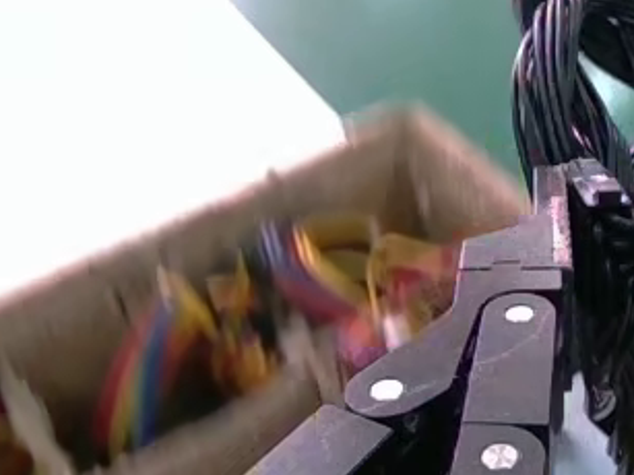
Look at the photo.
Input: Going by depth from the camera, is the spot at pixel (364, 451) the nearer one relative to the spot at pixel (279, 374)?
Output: Yes
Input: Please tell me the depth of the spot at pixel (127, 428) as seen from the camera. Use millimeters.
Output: 358 millimetres
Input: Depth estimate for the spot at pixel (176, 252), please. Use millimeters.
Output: 403 millimetres
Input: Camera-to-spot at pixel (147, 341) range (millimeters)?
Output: 354 millimetres
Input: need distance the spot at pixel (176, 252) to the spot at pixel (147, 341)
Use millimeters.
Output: 58 millimetres
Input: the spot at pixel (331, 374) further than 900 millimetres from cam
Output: No
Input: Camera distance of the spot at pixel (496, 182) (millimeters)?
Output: 388 millimetres
